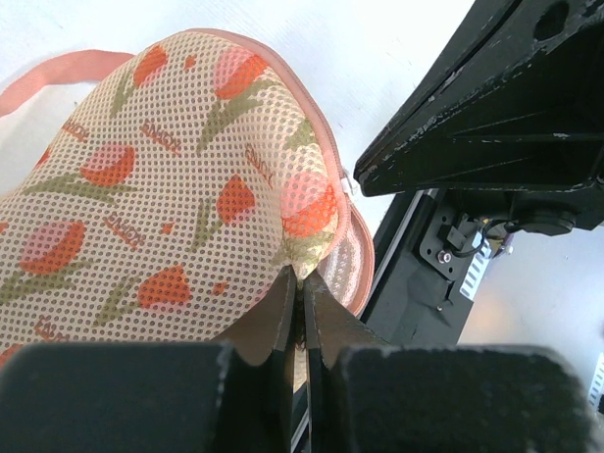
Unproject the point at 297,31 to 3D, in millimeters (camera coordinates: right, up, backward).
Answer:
(-4, 161, -319)

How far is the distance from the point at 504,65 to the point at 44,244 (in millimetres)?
186

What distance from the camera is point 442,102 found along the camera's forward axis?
0.122m

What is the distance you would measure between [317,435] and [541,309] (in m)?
0.558

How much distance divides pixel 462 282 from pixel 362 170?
0.333 meters

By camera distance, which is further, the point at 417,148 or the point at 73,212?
the point at 73,212

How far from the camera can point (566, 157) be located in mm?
136

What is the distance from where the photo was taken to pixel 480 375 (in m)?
0.032

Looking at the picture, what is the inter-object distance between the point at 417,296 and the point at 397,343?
0.052 metres

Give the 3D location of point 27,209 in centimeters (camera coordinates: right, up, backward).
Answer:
(-12.2, 0.8, -17.0)

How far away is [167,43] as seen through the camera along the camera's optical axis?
0.174 metres

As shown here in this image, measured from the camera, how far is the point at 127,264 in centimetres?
16.6

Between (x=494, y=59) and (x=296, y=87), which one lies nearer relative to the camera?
(x=494, y=59)

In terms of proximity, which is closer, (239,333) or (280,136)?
(239,333)

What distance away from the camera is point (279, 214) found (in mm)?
146

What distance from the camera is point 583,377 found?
22.71 inches

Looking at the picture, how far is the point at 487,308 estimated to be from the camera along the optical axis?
0.460 metres

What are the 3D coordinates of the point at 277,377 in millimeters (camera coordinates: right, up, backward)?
(-4, -26, -67)

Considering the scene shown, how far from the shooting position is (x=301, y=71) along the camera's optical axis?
323 mm

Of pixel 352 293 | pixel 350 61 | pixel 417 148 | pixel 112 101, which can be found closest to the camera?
pixel 417 148

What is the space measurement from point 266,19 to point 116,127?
183 mm

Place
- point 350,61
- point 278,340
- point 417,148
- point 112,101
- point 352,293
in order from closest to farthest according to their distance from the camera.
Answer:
point 278,340 → point 417,148 → point 352,293 → point 112,101 → point 350,61

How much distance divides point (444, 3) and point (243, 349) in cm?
44.7
